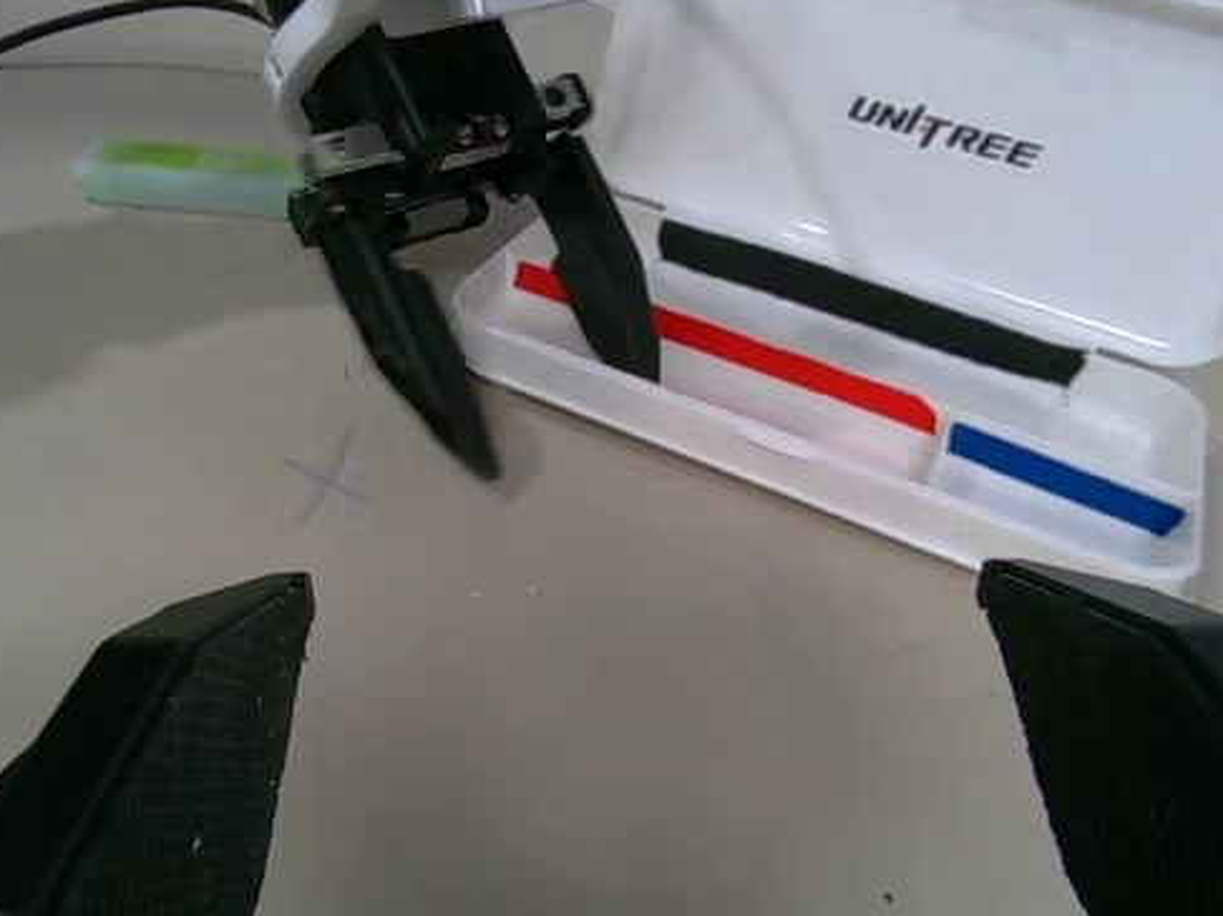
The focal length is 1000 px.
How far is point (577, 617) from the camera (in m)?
0.229
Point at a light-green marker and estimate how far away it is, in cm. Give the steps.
Pixel: (184, 172)
Edges: (186, 210), (190, 144)
Apparent size = √((190 - 186)² + (210 - 144)²) = 66 px
True size ≈ 2.3 cm
Distance from the camera = focal length · true size / apparent size = 1000 · 2.3 / 66 = 34.8 cm
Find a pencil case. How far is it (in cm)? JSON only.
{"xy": [965, 189], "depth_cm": 28.6}
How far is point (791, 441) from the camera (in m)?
0.252
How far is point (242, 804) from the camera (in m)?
0.082
